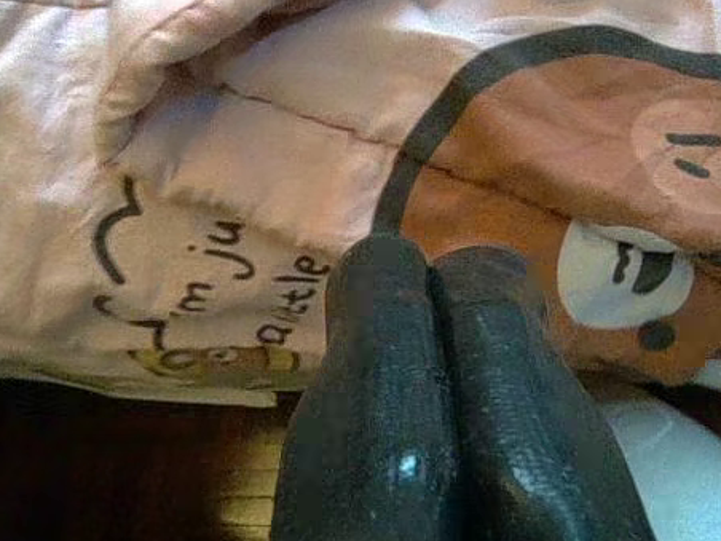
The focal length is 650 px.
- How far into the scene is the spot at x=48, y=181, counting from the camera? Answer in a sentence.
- The camera is 246 mm from the spot at x=48, y=181.
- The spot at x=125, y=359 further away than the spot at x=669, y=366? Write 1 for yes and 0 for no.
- 1
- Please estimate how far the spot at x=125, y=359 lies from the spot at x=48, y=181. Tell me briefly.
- Roughly 92 mm in a straight line.
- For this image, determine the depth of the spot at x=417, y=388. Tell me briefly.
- Looks like 61 mm.
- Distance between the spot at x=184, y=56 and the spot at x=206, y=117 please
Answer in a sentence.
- They're about 30 mm apart.
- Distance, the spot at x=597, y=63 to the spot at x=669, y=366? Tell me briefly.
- Approximately 117 mm.
